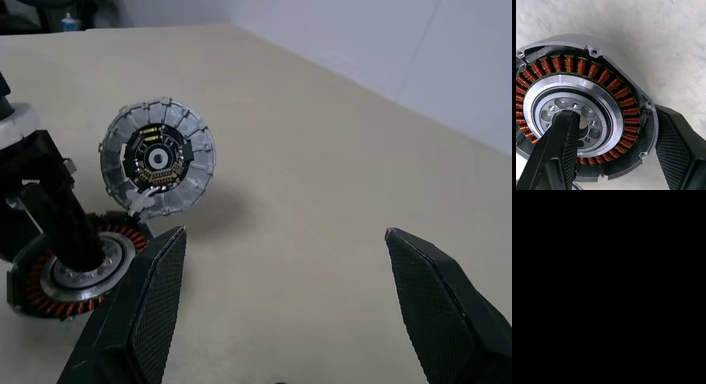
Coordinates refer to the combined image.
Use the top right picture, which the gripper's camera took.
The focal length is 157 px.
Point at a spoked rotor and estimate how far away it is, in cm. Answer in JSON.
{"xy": [569, 65], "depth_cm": 7.5}
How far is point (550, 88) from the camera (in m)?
0.081
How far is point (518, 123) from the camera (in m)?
0.096
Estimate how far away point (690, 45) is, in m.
0.081
